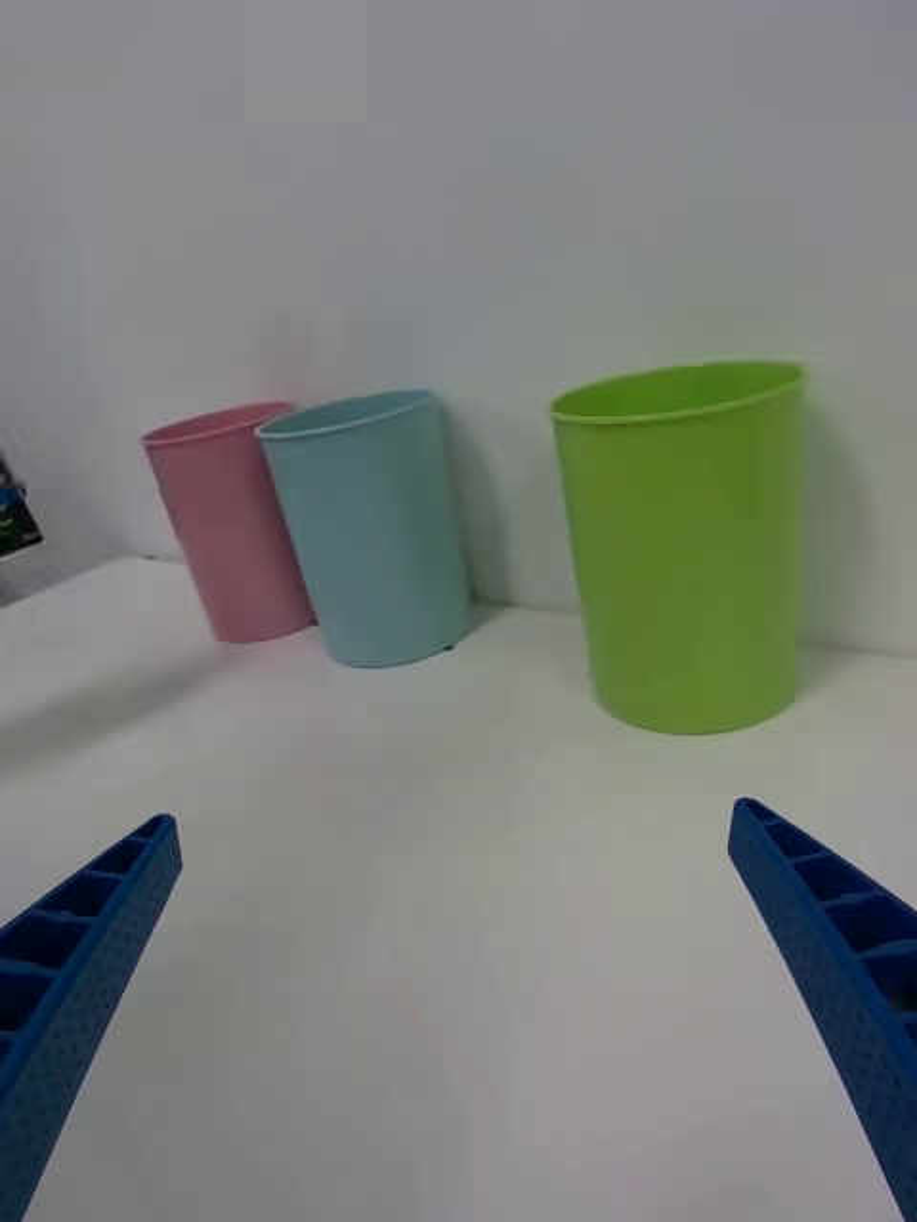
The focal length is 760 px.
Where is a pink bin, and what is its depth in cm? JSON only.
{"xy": [220, 499], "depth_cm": 70.6}
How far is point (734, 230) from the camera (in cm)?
45.7
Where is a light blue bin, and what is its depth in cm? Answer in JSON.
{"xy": [371, 510], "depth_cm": 60.7}
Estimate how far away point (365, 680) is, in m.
0.67
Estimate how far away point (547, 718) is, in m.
0.56
